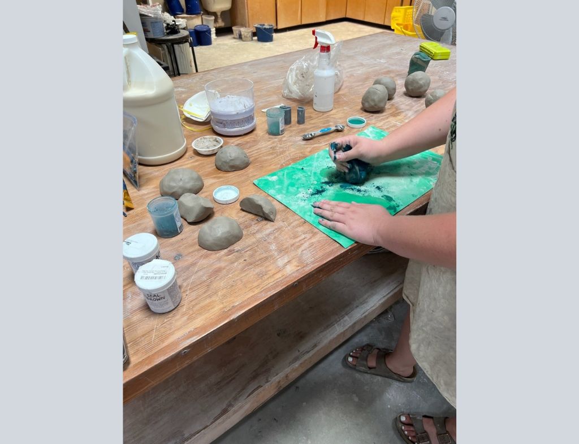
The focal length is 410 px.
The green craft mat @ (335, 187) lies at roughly 94 centimetres from the camera.
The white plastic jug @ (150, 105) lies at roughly 92 centimetres from the camera.
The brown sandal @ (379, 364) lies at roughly 129 centimetres from the camera.
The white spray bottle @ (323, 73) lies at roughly 118 centimetres from the camera.
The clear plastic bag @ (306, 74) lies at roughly 131 centimetres from the camera.
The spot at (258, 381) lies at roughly 102 centimetres from the camera.
